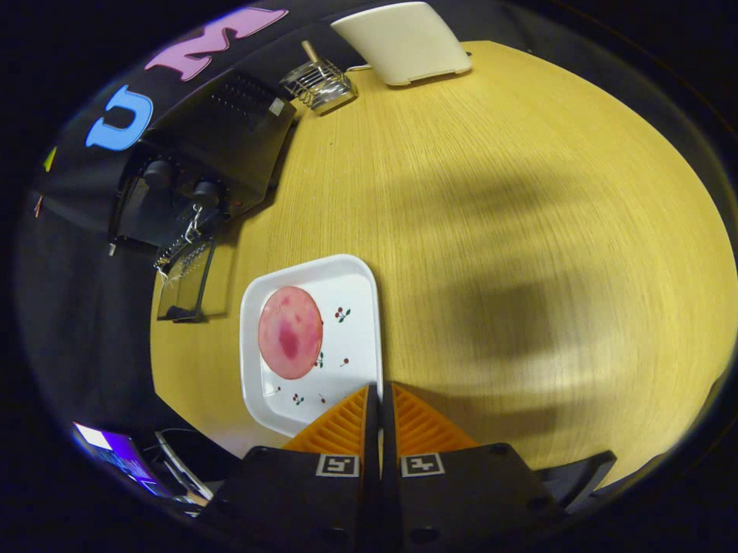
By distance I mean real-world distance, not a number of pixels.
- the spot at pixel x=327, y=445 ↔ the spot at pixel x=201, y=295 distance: 25.3cm
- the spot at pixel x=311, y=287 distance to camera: 20.7cm
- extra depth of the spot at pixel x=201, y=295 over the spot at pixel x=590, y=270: 14.1cm
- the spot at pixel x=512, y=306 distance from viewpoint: 13.0cm
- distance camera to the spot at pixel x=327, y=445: 7.9cm
